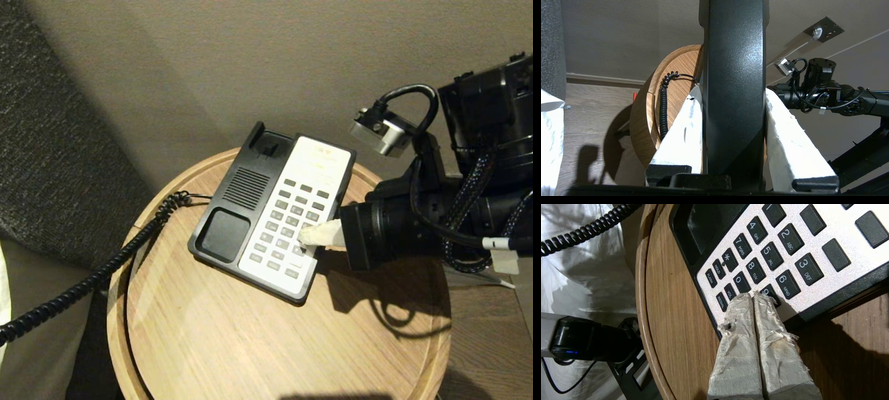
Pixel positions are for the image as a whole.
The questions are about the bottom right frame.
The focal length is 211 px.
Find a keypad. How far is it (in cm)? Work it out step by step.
Pixel: (772, 256)
Edge pixels: (765, 245), (778, 266)
Size in pixels = sqrt((778 - 765)**2 + (266 - 245)**2) = 25 px
True size ~ 1.6 cm
Distance from the camera = focal length * true size / size in pixels = 211 * 1.6 / 25 = 13.5 cm
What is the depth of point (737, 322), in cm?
9.5
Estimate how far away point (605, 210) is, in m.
0.39
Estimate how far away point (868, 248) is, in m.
0.09
